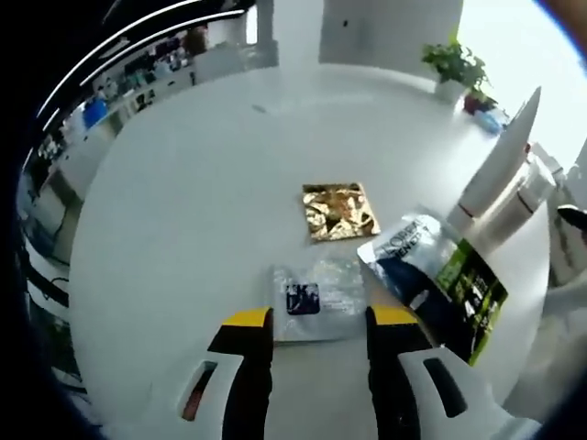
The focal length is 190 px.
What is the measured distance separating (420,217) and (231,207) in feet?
0.63

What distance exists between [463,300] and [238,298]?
19.2cm

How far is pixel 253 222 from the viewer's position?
0.559 ft

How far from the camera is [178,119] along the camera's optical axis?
323 mm

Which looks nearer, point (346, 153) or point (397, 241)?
point (397, 241)

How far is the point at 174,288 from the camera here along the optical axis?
12.8 centimetres

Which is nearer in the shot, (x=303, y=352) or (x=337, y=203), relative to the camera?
(x=303, y=352)

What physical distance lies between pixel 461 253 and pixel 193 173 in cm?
32.3

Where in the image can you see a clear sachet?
[318,298]

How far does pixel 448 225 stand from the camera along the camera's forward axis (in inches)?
6.87

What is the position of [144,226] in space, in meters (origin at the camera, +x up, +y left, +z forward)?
(-0.002, 0.190, 0.160)

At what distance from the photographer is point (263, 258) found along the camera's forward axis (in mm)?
151

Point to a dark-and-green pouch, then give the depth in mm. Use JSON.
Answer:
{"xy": [438, 274], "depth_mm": 141}

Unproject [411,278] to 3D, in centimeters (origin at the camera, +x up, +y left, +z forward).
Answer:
(-4.3, -8.1, 14.0)

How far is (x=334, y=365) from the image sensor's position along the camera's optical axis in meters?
0.11

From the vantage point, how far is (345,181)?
20.7cm

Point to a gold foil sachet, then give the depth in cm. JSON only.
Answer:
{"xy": [340, 211], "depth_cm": 18.0}

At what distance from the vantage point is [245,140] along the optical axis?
250mm

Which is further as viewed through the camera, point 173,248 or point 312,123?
point 312,123

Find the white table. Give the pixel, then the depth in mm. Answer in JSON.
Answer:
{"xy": [183, 228], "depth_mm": 162}

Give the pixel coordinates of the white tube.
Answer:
[500,160]

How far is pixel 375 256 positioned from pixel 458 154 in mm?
316
